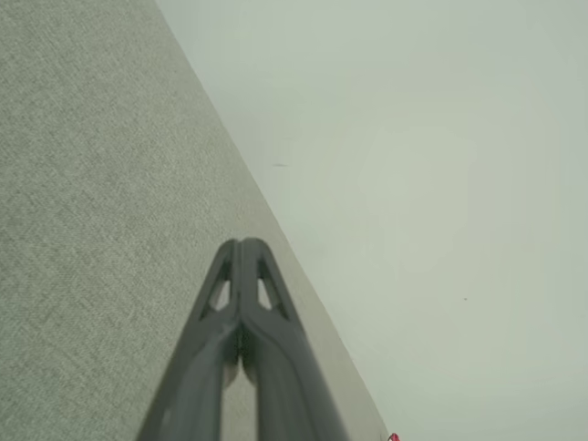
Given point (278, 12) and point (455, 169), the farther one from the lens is point (455, 169).
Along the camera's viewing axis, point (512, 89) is 51 cm out.
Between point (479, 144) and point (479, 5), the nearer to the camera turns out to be point (479, 5).
